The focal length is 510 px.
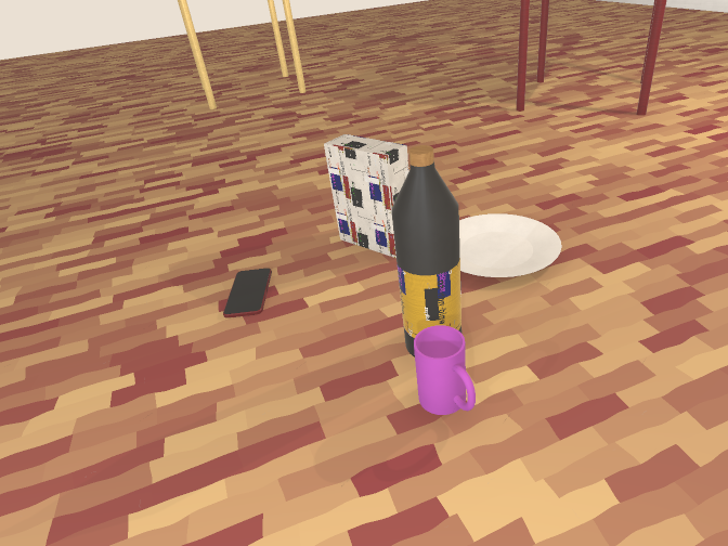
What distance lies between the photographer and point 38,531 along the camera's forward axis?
1.995 feet

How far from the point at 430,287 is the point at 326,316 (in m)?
0.26

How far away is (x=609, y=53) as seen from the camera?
2.25 meters

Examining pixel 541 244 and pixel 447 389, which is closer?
pixel 447 389

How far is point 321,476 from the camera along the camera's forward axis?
613 millimetres

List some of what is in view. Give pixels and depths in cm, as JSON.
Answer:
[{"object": "plate", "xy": [506, 245], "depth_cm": 98.4}, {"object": "phone", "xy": [248, 293], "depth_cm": 94.9}, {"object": "box", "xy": [366, 189], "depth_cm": 95.9}, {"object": "mug", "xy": [442, 373], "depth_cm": 62.1}]

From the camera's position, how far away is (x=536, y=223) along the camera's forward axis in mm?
1013

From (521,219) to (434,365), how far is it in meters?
0.54

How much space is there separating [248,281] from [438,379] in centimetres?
48.7

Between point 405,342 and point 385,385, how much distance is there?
82mm

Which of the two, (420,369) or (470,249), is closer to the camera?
(420,369)

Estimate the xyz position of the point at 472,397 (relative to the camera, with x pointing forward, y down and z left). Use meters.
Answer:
(0.604, 0.150, -0.132)

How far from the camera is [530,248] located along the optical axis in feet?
3.16

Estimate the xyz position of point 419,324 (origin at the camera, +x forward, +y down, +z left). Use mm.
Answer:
(715, 73, -79)

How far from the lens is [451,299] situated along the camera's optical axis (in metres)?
0.69

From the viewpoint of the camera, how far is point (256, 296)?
93.7 centimetres

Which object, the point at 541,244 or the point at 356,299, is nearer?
the point at 356,299

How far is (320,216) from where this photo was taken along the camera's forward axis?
1198mm
